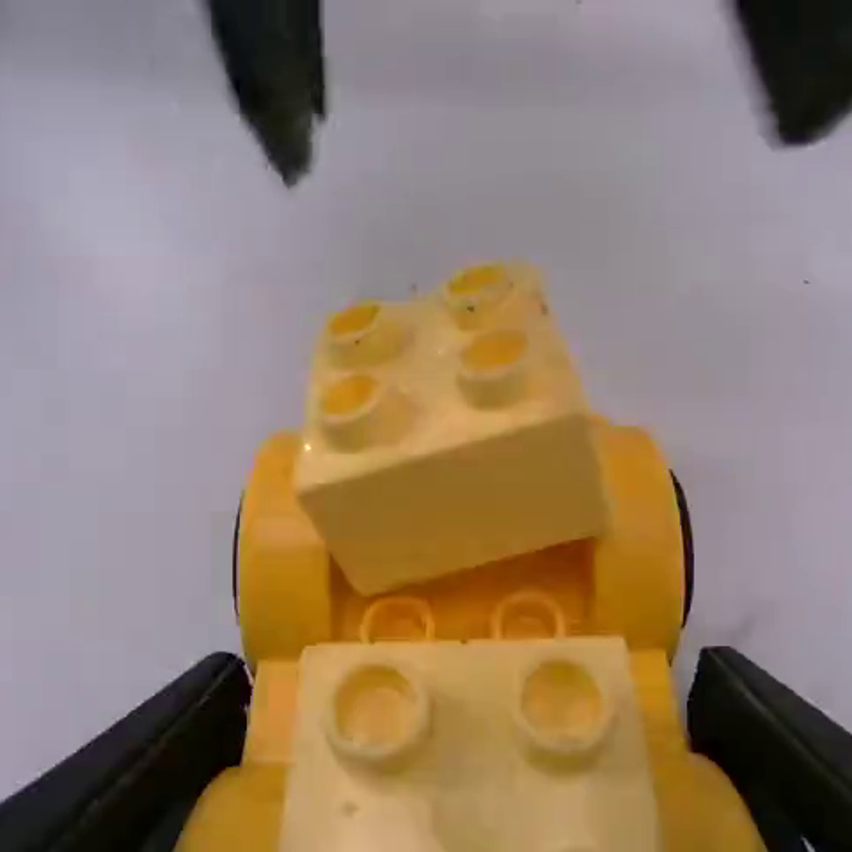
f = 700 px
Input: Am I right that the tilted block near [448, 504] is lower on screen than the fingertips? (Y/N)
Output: N.
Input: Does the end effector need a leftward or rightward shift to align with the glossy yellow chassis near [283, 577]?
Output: Left, no doubt.
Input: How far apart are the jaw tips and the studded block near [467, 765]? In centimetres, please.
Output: Looks like 3 cm.
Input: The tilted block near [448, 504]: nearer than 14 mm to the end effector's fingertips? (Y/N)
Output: N
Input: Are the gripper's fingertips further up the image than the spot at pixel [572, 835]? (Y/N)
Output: Y.
